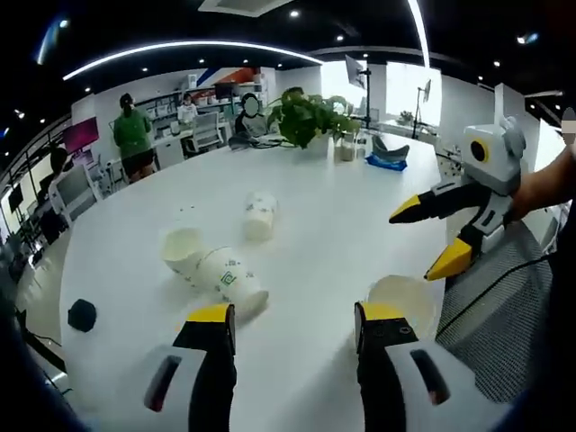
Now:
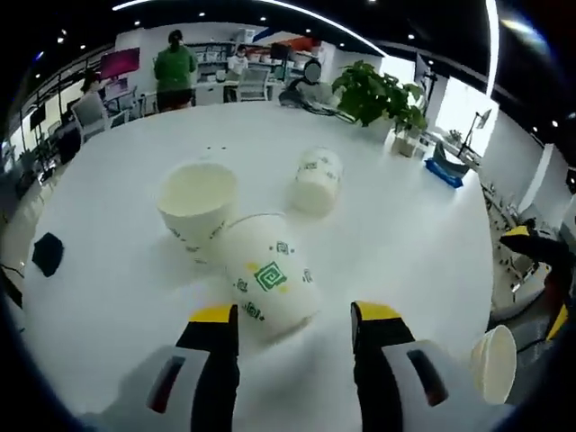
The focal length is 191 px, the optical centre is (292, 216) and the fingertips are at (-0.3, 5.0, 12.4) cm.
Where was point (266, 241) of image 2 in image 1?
[223, 262]
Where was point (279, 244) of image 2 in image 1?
[230, 261]
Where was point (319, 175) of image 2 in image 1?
[256, 212]
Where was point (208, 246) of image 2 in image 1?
[196, 274]
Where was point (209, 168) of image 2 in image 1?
[186, 228]
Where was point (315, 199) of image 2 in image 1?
[256, 230]
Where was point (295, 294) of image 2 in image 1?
[242, 284]
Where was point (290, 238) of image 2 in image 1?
[237, 257]
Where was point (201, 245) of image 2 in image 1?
[191, 275]
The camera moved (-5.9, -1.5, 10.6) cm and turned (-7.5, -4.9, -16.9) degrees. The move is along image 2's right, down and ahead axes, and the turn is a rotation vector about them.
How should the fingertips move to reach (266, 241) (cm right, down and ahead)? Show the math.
Match in image 1: (223, 262)
Lens distortion: too large to triangulate
Depth ~ 13.0 cm
Right of the camera = (x - centre x) * depth / focal length = (266 - 292) * 13.0 / 191 = -1.8 cm
Down from the camera = (y - centre y) * depth / focal length = (241 - 216) * 13.0 / 191 = 1.7 cm
From the fingertips = (right, down, depth) - fingertips = (-1.8, 1.7, 13.0) - (-0.3, 5.0, 12.4) = (-1.5, -3.3, 0.6) cm
Would the fingertips close on that exact spot? no
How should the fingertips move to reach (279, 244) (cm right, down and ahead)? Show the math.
Match in image 1: (230, 261)
Lens distortion: too large to triangulate
Depth ~ 13.2 cm
Right of the camera = (x - centre x) * depth / focal length = (279 - 292) * 13.2 / 191 = -0.9 cm
Down from the camera = (y - centre y) * depth / focal length = (244 - 216) * 13.2 / 191 = 1.9 cm
From the fingertips = (right, down, depth) - fingertips = (-0.9, 1.9, 13.2) - (-0.3, 5.0, 12.4) = (-0.6, -3.1, 0.8) cm
Would the fingertips close on that exact spot? no
